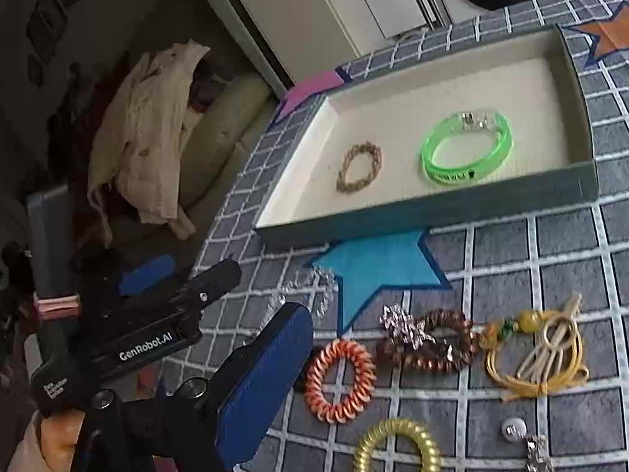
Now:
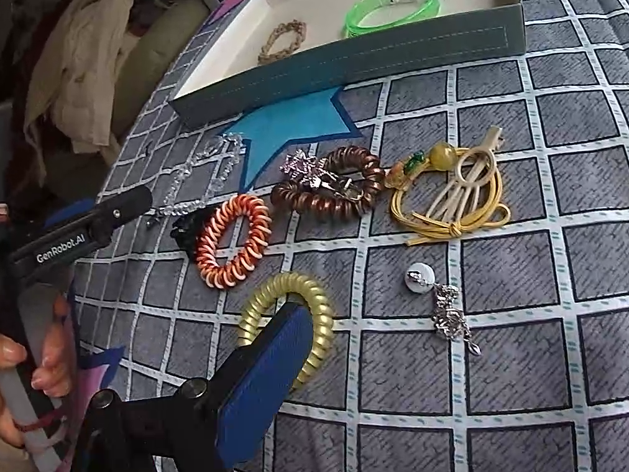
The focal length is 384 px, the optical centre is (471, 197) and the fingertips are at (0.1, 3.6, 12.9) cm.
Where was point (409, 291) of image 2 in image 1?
[505, 439]
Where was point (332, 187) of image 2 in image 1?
[433, 349]
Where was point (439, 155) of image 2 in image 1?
[526, 321]
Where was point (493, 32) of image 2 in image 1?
[569, 187]
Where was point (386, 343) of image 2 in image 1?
out of view
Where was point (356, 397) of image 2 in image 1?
out of view
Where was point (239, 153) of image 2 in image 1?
[333, 290]
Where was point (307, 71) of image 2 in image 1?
[391, 217]
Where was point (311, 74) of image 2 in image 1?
[396, 220]
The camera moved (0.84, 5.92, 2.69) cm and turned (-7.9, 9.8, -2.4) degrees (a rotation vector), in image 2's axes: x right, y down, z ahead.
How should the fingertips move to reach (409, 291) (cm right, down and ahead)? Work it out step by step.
In image 1: (505, 439)
Lens distortion: too large to triangulate
Estimated depth ≈ 15.6 cm
Right of the camera ≈ -2.6 cm
Down from the camera ≈ 4.0 cm
From the fingertips = (right, down, depth) − fingertips = (-2.6, 4.0, 15.6) − (0.1, 3.6, 12.9) = (-2.7, 0.4, 2.7) cm
If I closed now, would that point be between the fingertips? no
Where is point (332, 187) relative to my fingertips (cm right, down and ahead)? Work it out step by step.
In image 1: (433, 349)
Lens distortion: too large to triangulate
Estimated depth ≈ 17.7 cm
Right of the camera ≈ -6.7 cm
Down from the camera ≈ -0.5 cm
From the fingertips = (right, down, depth) − fingertips = (-6.7, -0.5, 17.7) − (0.1, 3.6, 12.9) = (-6.8, -4.1, 4.8) cm
If I closed now, would that point be between the fingertips? no
